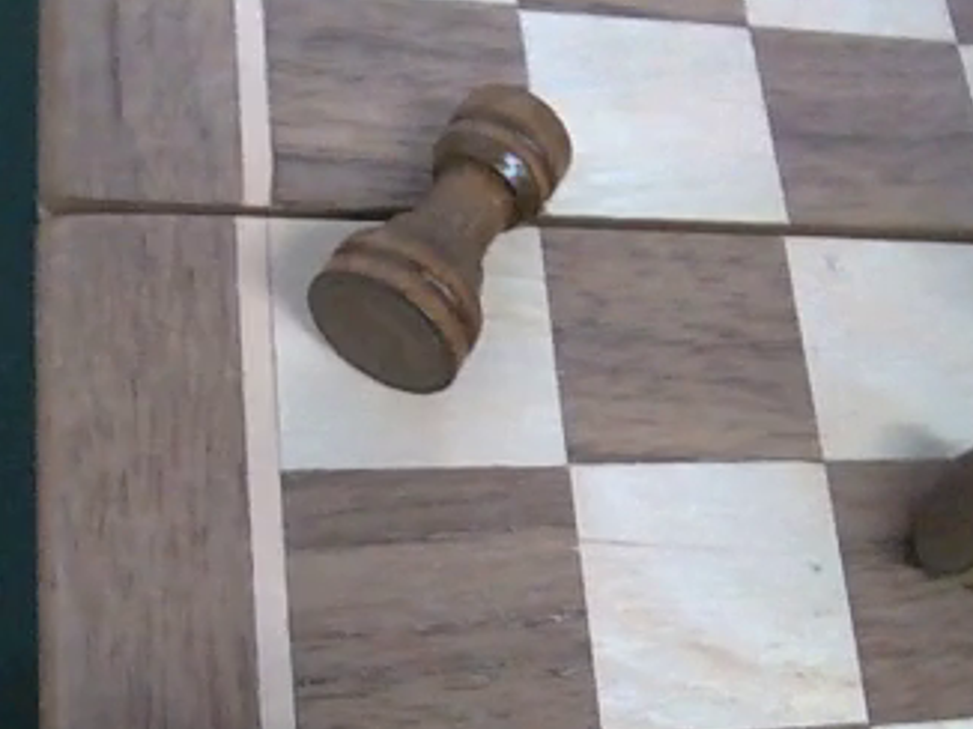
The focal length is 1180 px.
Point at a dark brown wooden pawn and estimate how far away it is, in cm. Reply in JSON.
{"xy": [398, 294], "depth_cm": 10.9}
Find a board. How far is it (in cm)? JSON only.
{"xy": [908, 88], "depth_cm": 15.0}
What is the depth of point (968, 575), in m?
0.12
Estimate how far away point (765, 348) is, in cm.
13.5
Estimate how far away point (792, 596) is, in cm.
12.7
